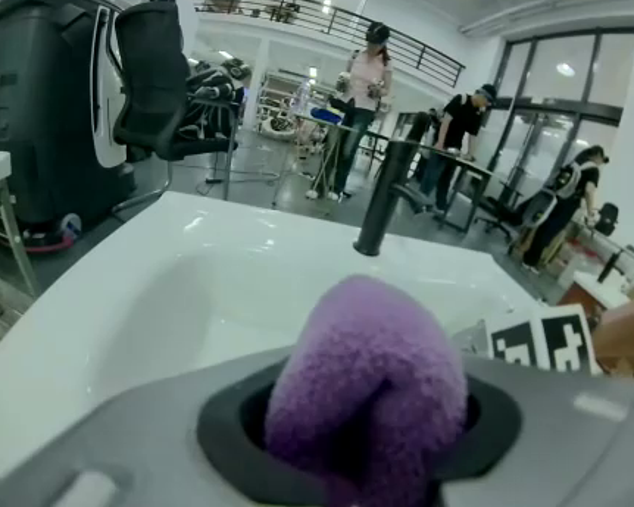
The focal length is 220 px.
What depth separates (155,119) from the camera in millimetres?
740

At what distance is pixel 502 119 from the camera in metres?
3.539

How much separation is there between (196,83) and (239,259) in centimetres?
93.4

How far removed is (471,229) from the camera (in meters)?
2.537

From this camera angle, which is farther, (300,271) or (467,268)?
(467,268)

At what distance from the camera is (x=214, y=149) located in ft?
3.339

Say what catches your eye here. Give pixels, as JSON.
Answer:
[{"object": "purple cloth", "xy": [368, 397]}]

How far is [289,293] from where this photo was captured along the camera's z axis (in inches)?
11.64

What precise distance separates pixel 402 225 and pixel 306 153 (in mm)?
2630

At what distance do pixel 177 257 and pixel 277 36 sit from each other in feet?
20.881

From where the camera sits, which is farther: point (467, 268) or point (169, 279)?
point (467, 268)

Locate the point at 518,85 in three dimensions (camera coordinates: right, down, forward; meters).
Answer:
(4.473, -3.781, 2.900)

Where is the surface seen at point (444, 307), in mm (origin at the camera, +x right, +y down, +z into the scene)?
(220, 100, 346)

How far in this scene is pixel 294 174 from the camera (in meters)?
2.515

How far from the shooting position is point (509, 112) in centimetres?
326.9

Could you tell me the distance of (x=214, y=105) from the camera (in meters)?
0.819

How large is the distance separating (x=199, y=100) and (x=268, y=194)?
1061 millimetres

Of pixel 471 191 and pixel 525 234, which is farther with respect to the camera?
pixel 471 191
